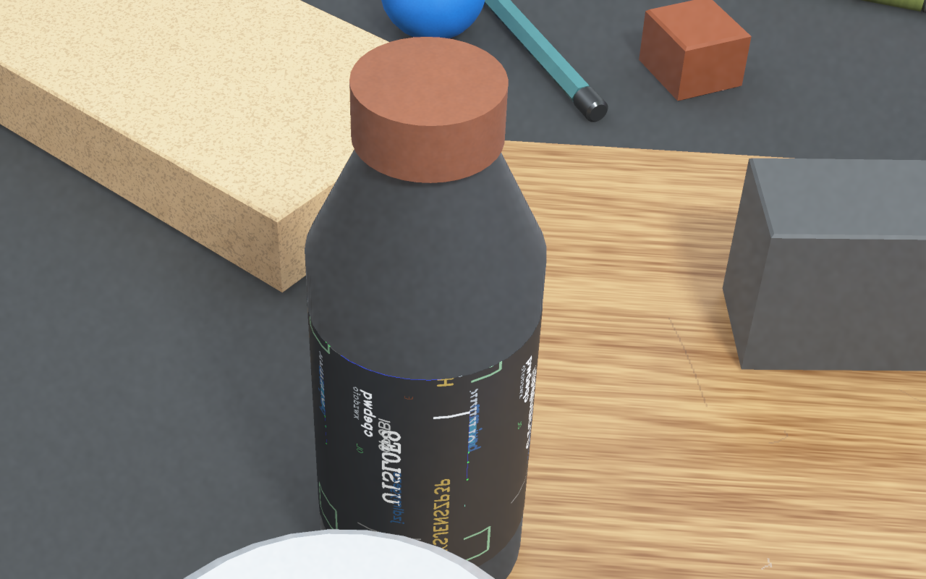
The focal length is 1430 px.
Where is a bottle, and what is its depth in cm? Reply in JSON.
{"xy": [426, 309], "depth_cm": 27.7}
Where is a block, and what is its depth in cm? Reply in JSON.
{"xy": [694, 48], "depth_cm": 49.7}
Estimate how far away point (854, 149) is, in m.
0.49
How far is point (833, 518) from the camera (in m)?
0.37
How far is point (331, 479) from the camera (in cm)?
32.4
